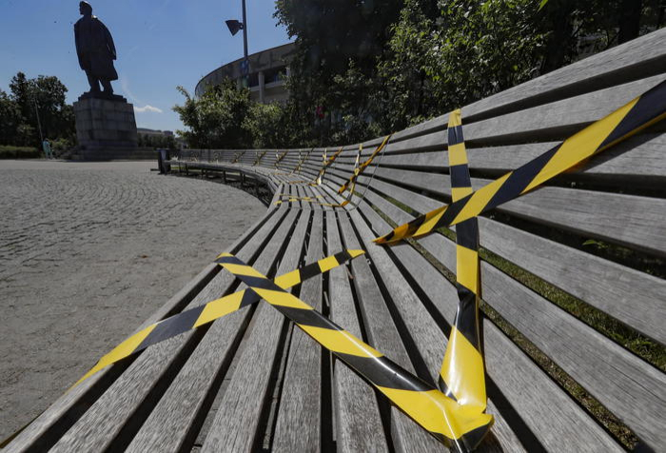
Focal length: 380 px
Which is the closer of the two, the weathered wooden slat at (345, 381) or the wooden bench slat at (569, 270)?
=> The wooden bench slat
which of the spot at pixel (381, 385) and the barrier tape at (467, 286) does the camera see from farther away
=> The barrier tape at (467, 286)
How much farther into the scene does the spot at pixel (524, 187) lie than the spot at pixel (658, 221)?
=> 180 mm
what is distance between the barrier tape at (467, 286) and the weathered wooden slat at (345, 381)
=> 295 mm
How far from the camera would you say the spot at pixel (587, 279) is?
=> 554 mm
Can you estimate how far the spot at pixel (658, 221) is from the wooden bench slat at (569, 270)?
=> 131 mm
